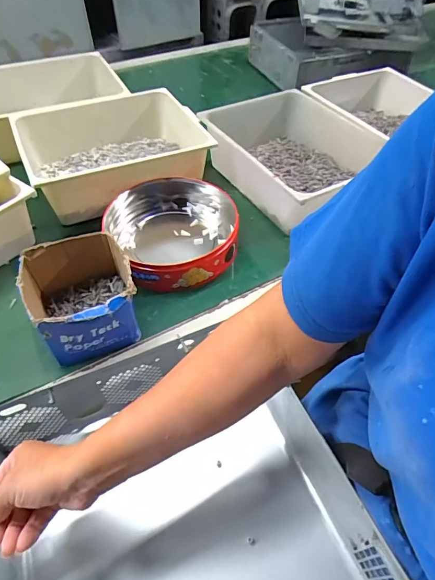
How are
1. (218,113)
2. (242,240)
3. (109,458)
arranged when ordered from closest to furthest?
(109,458) < (242,240) < (218,113)

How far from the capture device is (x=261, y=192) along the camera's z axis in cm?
73.0

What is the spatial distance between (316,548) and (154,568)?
170 mm

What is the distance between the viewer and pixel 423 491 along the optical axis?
0.206m

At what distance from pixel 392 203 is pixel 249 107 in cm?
75.0

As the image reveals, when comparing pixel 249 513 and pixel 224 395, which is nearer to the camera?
pixel 224 395

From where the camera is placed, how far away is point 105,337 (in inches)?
20.83

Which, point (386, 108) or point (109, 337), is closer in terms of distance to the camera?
point (109, 337)

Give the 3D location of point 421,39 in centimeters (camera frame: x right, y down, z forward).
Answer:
(61.9, -76.2, 113.7)

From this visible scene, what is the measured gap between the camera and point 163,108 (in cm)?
89.3

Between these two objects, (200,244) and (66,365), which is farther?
(200,244)

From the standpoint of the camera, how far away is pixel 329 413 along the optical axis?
0.400 metres

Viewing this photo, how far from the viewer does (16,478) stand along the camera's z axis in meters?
0.300

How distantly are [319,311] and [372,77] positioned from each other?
0.978m

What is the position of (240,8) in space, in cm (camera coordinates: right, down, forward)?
(8.9, -110.6, 147.2)

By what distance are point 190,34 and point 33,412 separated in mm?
1583

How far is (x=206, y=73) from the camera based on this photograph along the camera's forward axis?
1243 millimetres

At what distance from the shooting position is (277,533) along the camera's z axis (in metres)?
0.402

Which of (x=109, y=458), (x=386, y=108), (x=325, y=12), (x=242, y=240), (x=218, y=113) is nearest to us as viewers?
(x=109, y=458)

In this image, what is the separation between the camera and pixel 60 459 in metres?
0.304

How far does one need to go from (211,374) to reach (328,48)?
1139mm

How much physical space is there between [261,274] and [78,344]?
0.330 metres

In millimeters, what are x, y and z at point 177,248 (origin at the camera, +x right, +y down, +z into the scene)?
(-78, -81, 731)
